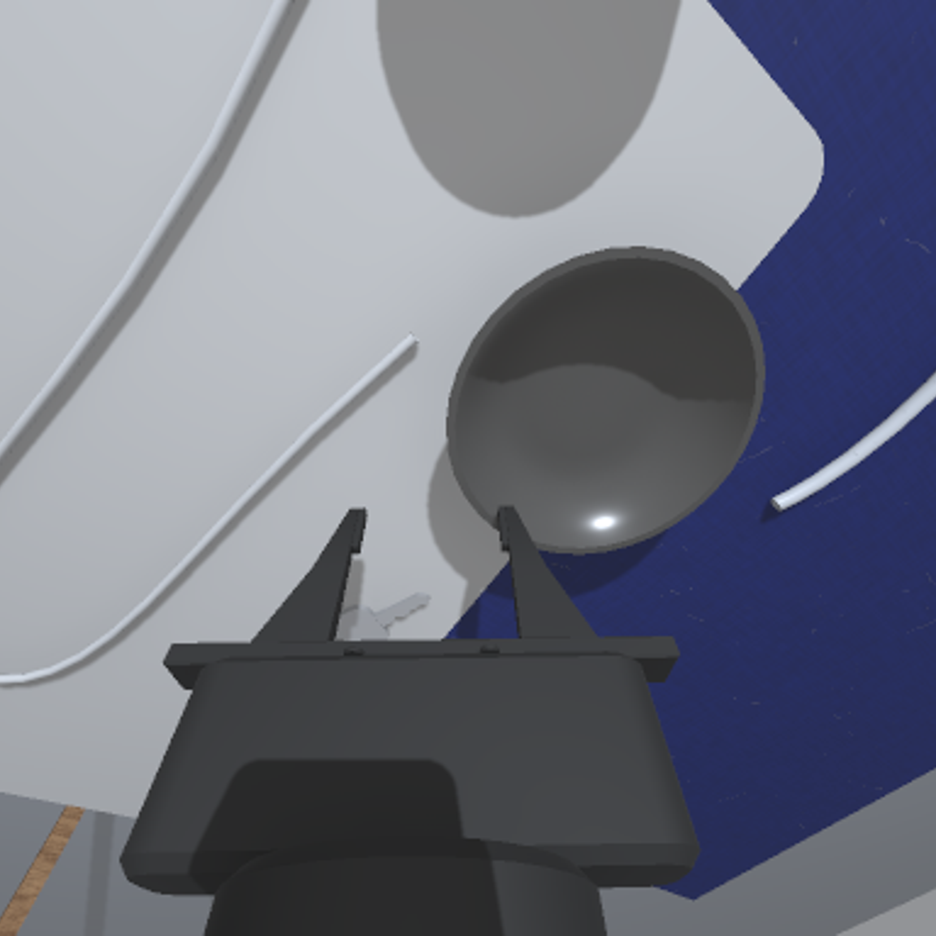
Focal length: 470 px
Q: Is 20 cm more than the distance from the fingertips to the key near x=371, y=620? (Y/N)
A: Y.
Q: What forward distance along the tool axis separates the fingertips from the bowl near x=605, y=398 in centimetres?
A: 3.0 cm.
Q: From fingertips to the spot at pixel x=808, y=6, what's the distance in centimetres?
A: 18.5 cm.
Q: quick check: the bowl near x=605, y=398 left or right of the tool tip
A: Right.
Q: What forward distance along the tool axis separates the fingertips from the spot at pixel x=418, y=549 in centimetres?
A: 1.4 cm.
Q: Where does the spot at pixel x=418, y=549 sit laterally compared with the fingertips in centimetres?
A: Left: 0.8 cm.
